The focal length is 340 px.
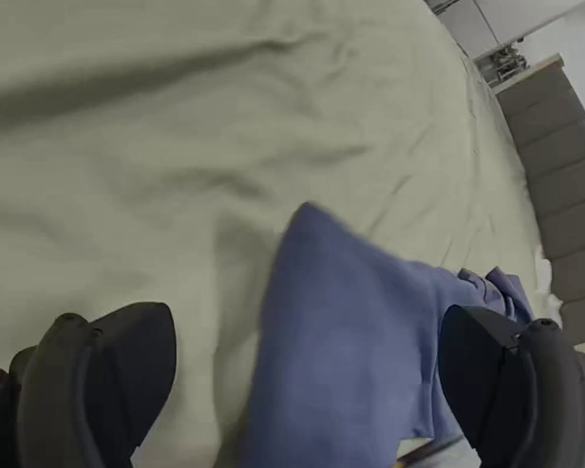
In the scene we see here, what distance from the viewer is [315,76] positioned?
26.4cm

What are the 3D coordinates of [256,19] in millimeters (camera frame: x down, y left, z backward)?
(-172, 32, -234)

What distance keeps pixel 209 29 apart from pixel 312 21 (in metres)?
0.143

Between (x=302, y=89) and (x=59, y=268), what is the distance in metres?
0.210

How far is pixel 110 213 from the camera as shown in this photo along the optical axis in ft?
0.446

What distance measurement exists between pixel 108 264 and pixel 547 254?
1.304m

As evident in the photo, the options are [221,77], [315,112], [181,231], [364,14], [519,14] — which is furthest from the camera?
[519,14]

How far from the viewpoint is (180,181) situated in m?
0.163

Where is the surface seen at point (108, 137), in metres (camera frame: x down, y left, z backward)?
(-0.042, 0.088, -0.141)

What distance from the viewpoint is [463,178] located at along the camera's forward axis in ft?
1.453

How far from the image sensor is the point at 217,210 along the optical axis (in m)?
0.175

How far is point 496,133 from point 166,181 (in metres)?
0.930

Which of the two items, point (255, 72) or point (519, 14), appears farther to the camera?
point (519, 14)

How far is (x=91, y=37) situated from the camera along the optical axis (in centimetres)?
13.9

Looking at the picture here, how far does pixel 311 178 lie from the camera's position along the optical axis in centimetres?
22.6

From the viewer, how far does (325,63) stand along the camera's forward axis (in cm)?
28.2

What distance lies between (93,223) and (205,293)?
0.061 meters

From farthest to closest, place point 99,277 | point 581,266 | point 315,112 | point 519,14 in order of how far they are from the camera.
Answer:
point 519,14, point 581,266, point 315,112, point 99,277

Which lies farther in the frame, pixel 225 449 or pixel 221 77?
pixel 221 77

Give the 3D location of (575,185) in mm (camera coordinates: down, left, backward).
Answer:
(-118, -1026, -938)

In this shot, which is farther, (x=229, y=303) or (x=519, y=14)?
(x=519, y=14)

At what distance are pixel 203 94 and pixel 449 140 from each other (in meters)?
0.399

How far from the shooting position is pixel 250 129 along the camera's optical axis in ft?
0.659
